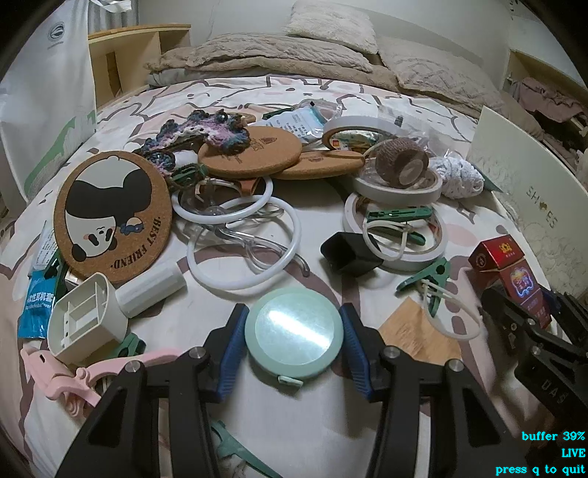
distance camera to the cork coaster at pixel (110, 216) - 11.5 cm
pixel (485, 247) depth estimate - 12.0 cm
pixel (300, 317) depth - 10.4 cm
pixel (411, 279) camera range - 13.0 cm
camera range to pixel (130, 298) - 10.0 cm
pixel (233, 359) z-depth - 8.3 cm
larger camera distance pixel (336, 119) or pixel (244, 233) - Pixel (336, 119)
